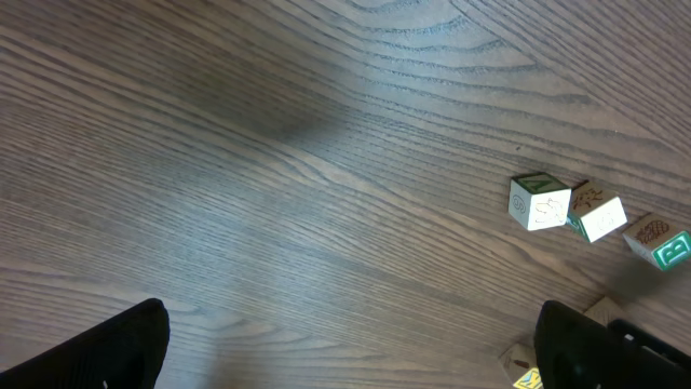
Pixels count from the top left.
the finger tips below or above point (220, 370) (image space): above
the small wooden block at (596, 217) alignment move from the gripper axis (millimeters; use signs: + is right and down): +187, +57
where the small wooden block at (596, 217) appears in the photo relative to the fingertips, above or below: above
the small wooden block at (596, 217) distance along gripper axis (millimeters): 156
